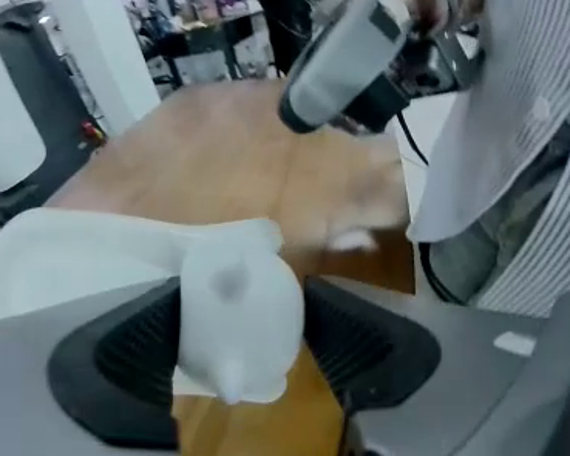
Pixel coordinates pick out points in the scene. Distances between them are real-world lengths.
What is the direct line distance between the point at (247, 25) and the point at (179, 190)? 1.423 m
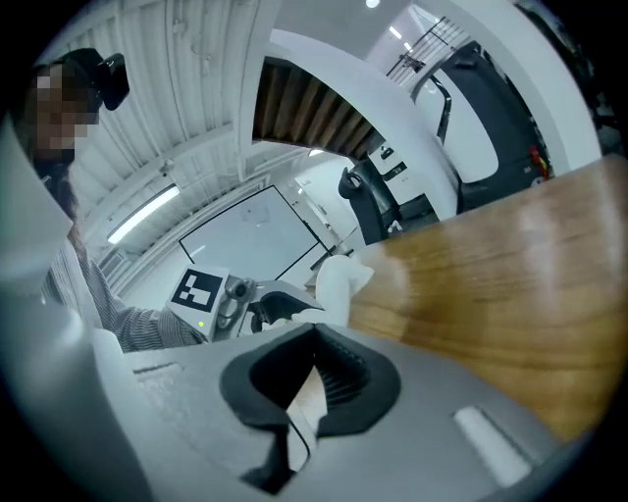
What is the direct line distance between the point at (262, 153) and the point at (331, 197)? 1.983 m
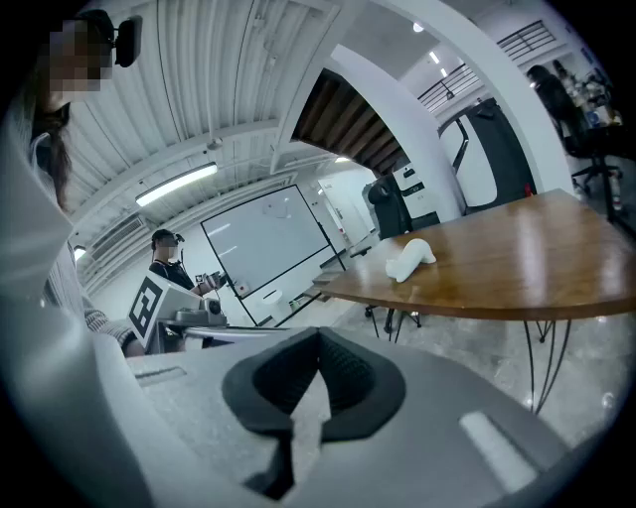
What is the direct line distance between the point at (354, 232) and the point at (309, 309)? 2.399 m
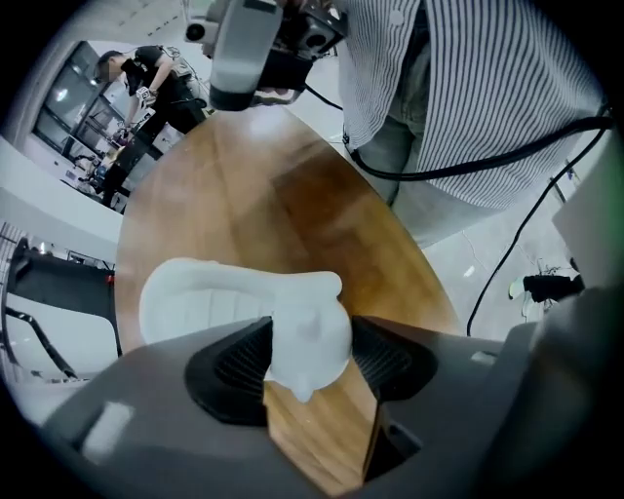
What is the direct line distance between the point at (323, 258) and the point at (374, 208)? 0.073 m
